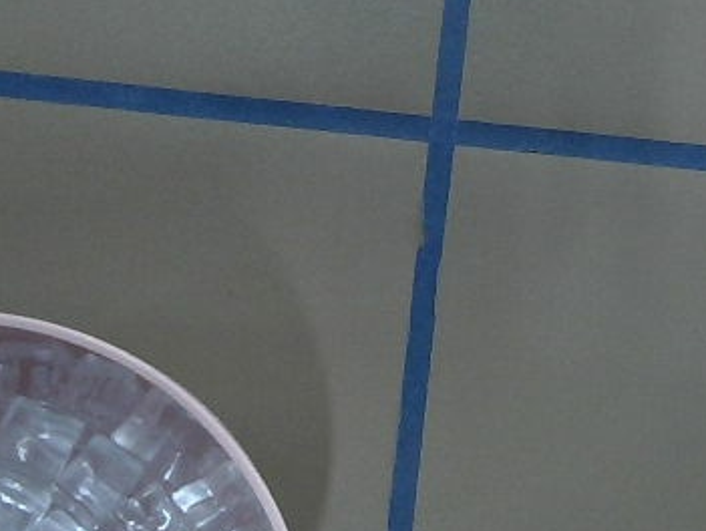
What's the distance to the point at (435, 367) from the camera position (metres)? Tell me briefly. That's 0.362 metres.
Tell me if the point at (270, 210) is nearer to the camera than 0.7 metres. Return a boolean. True
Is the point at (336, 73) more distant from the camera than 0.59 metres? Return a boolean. False
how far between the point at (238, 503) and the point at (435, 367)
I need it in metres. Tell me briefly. Roughly 0.098 metres in a straight line.
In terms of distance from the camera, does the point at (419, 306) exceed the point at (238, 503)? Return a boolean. True
